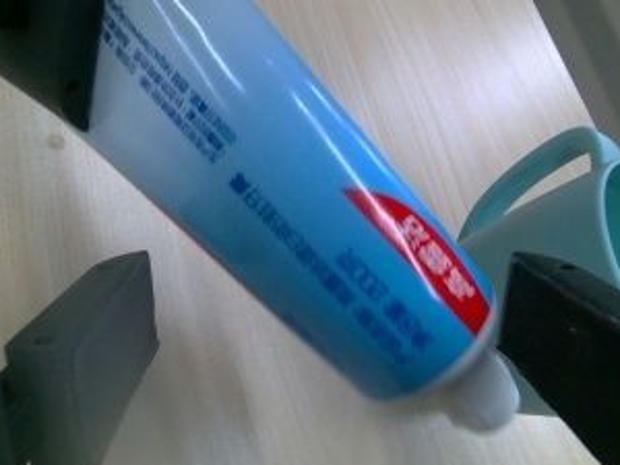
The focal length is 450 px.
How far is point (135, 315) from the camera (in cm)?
8.8
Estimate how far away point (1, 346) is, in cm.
13.4
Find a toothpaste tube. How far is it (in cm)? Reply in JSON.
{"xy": [222, 129], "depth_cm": 7.6}
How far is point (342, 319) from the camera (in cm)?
8.3
